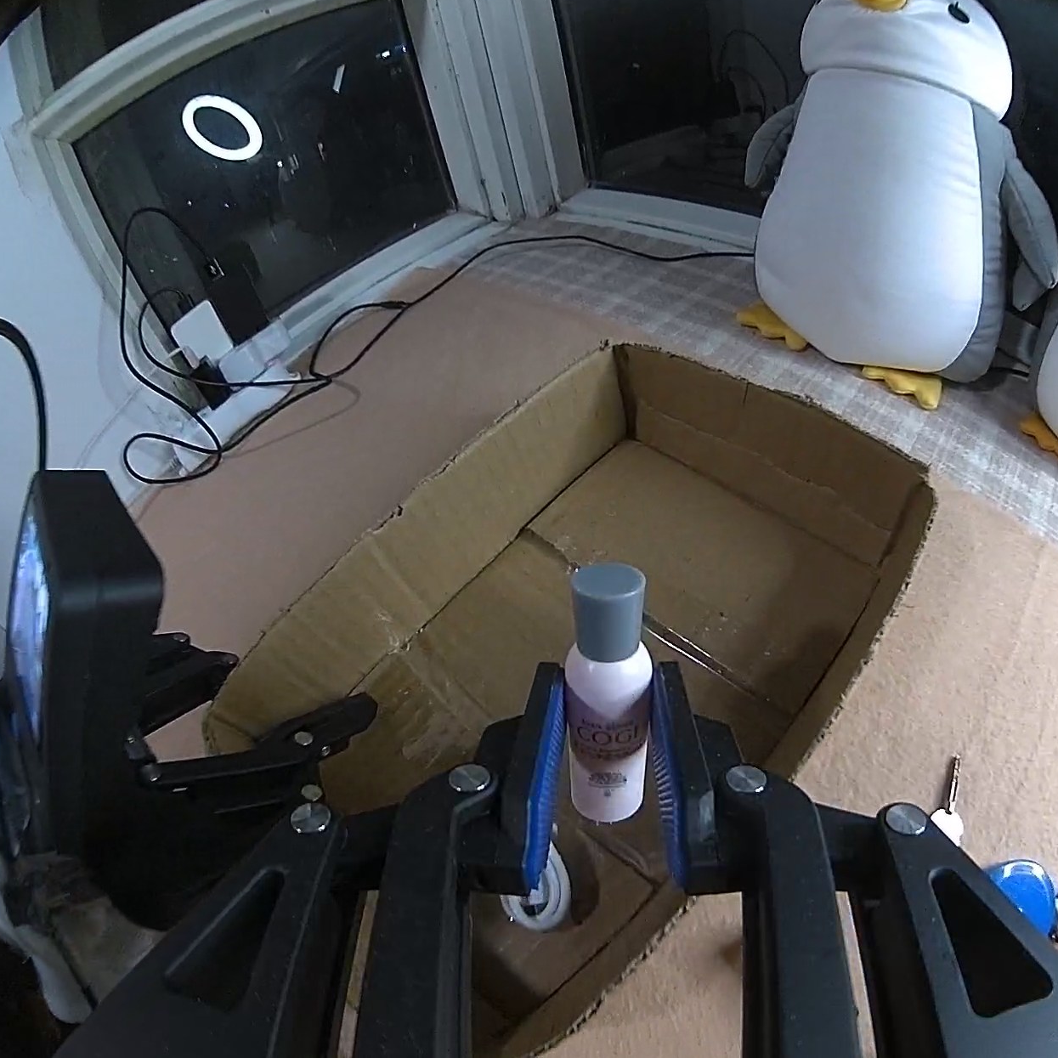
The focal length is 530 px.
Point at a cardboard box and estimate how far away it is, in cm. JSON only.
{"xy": [772, 526], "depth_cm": 23.6}
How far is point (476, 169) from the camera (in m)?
0.469
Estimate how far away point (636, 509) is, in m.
0.252
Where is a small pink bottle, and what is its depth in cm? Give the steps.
Location: (606, 660)
Endpoints: (566, 693), (649, 693)
Size in the image = 649 − 566 = 83 px
Physical size ≈ 1.8 cm
Depth = focal length × physical size ÷ size in the image = 530 × 1.8 ÷ 83 = 11.5 cm
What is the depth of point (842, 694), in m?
0.133
